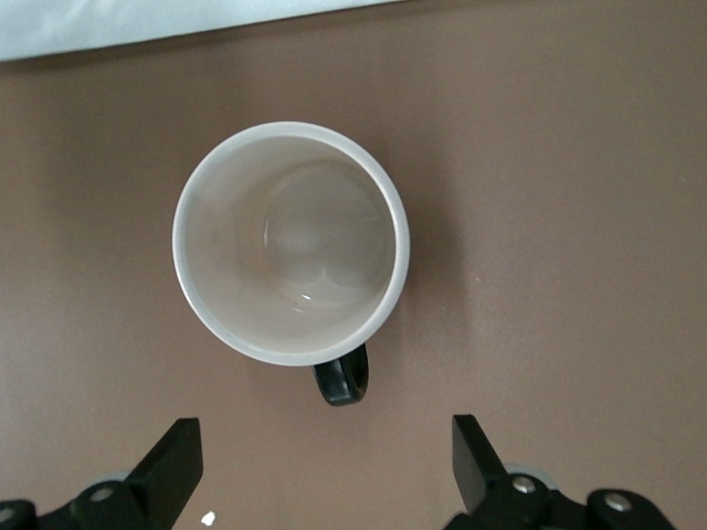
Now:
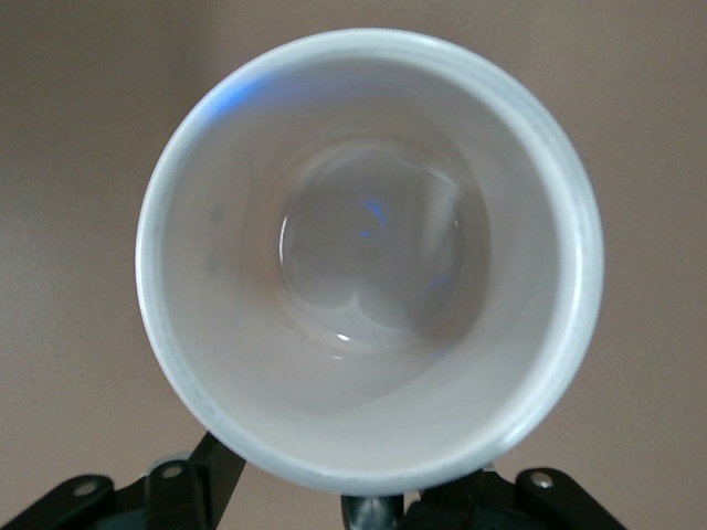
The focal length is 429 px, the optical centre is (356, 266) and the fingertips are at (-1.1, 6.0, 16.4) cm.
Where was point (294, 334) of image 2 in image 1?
[288, 304]
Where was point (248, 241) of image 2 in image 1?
[241, 247]
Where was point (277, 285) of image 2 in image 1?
[271, 274]
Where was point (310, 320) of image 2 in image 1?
[298, 293]
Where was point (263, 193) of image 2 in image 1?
[245, 216]
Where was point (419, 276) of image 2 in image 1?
[363, 248]
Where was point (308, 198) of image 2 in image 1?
[278, 212]
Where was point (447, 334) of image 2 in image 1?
[389, 282]
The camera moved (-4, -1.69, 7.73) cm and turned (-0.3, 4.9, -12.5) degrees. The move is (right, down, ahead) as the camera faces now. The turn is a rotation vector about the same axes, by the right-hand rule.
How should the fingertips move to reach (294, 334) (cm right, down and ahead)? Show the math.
Match in image 1: (288, 304)
Lens distortion: small
Corrected for the turn = (288, 304) rotated by (0.3, -4.9, 12.5) degrees = (244, 282)
Disparity in y = 282 - 334 = -52 px
Pixels from centre = 282 - 266 = 16 px
Depth = (focal length · move down - pixels from centre · move ahead) / disparity = (429 · (-1.69) - 16 · 7.73) / (-52) = (-725.01 - 123.68) / (-52) = -848.69 / (-52) = 16.3 cm
Right of the camera = (x - centre x) · depth / focal length = (294 - 356) · 16.3 / 429 = -2.4 cm
Down from the camera = (y - centre y) · depth / focal length = (334 - 266) · 16.3 / 429 = 2.6 cm
Offset = (right, down, depth) - fingertips = (-2.4, 2.6, 16.3) - (-1.1, 6.0, 16.4) = (-1.3, -3.4, -0.1) cm
Would closing now pinch that exact spot? no
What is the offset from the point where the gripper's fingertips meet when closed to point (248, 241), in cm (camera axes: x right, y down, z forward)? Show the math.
Match in image 1: (241, 247)
Lens distortion: small
Corrected for the turn = (241, 247) rotated by (0.3, -4.9, 12.5) degrees = (208, 215)
Disparity in x = 208 - 248 = -40 px
Pixels from centre = 208 - 356 = -148 px
Depth = (focal length · move right - pixels from centre · move ahead) / disparity = (429 · (-4) - (-148) · 7.73) / (-40) = (-1716 - (-1144.04)) / (-40) = -571.96 / (-40) = 14.3 cm
Right of the camera = (x - centre x) · depth / focal length = (248 - 356) · 14.3 / 429 = -3.6 cm
Down from the camera = (y - centre y) · depth / focal length = (241 - 266) · 14.3 / 429 = -0.8 cm
Offset = (right, down, depth) - fingertips = (-3.6, -0.8, 14.3) - (-1.1, 6.0, 16.4) = (-2.5, -6.8, -2.1) cm
Would closing now pinch that exact spot? no
